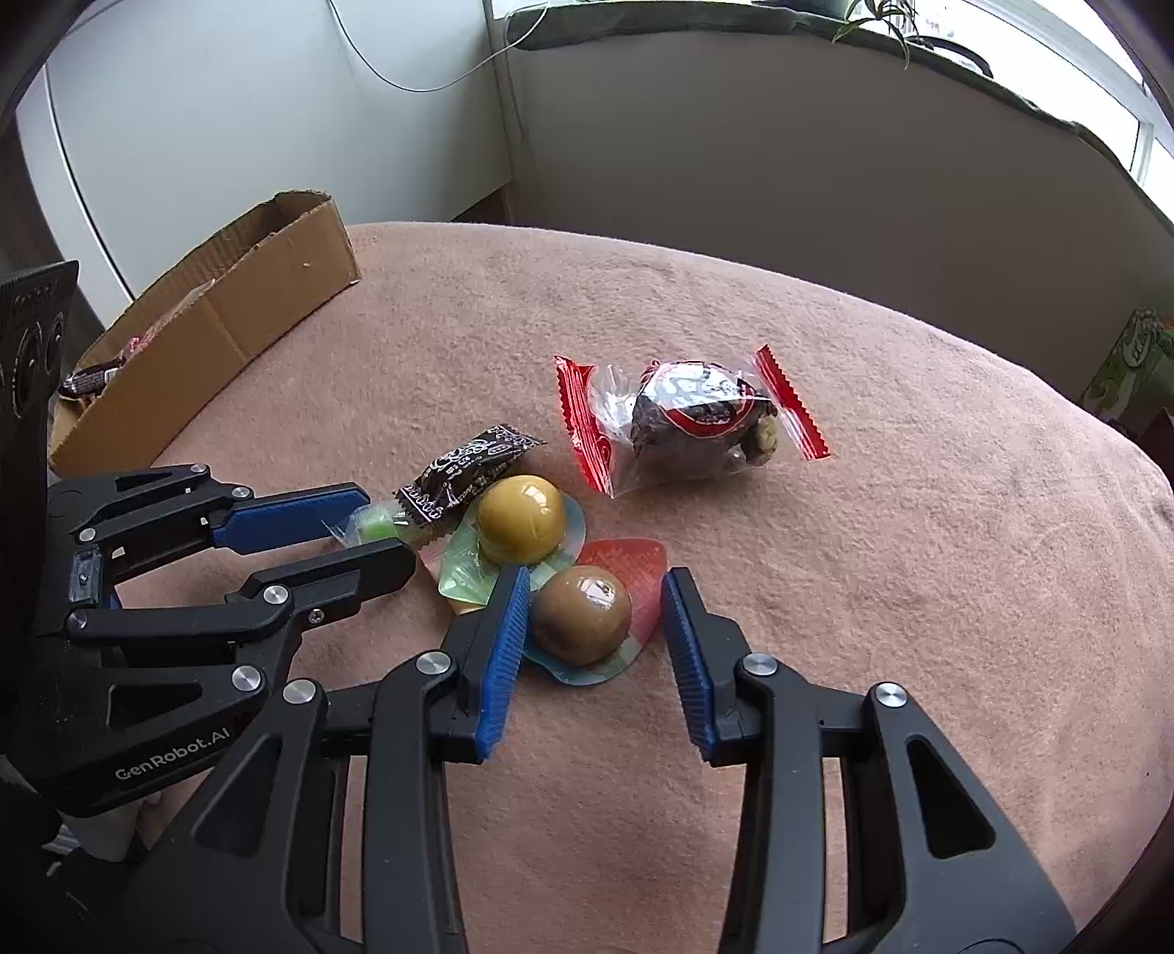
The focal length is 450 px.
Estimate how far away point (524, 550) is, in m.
0.13
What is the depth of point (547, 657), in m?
0.12
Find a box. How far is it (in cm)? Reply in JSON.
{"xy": [271, 266], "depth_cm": 19.9}
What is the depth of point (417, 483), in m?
0.15
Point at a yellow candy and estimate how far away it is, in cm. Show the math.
Position in the image: (519, 511)
Edge pixels: (477, 519), (566, 519)
Size in the image = 566 - 477 = 89 px
Physical size ~ 2.7 cm
Distance from the camera = focal length * physical size / size in the image = 450 * 2.7 / 89 = 13.7 cm
